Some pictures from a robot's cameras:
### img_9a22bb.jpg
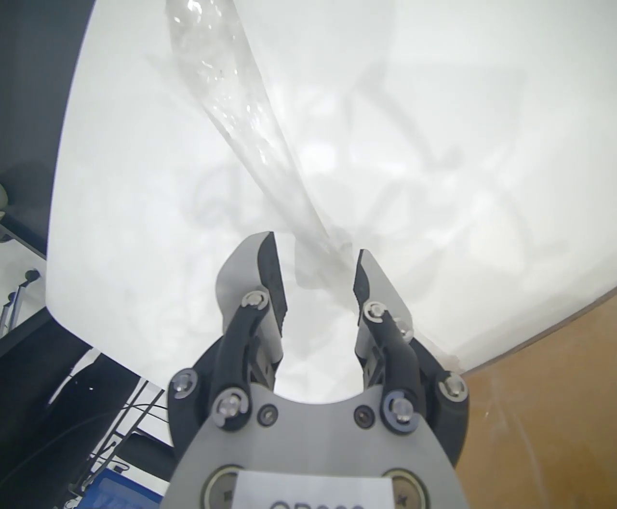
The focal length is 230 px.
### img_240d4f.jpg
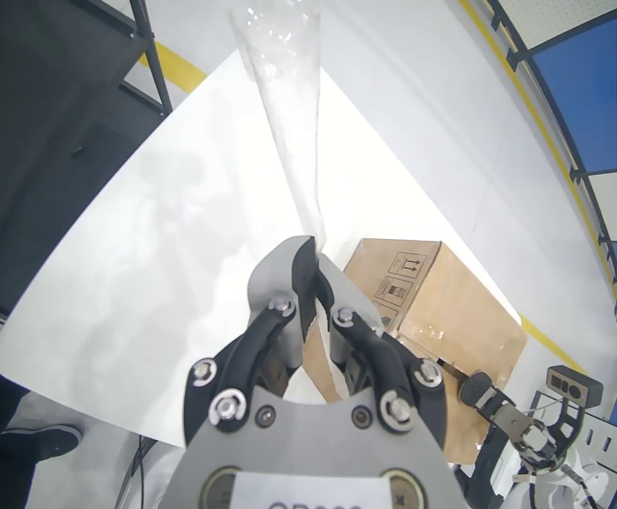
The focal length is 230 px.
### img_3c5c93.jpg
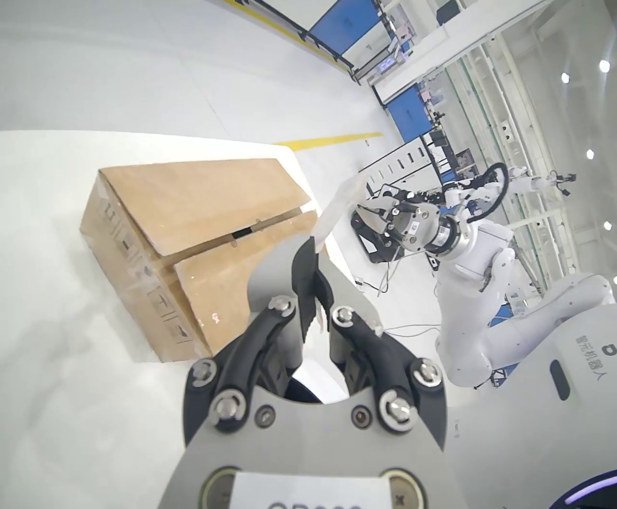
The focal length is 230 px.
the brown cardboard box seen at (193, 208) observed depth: 28.1 centimetres
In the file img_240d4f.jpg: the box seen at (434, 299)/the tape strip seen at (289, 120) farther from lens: the box
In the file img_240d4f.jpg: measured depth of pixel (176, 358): 30.9 centimetres
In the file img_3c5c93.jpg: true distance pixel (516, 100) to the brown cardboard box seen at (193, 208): 717.2 centimetres
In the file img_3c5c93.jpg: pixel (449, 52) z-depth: 433.3 centimetres
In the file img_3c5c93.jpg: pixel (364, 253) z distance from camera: 249.4 centimetres
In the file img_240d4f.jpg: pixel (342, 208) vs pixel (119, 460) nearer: pixel (342, 208)
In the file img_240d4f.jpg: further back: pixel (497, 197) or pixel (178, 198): pixel (497, 197)
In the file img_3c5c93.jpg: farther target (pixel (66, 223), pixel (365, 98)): pixel (365, 98)
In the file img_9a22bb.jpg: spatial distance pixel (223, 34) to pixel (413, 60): 8.9 centimetres
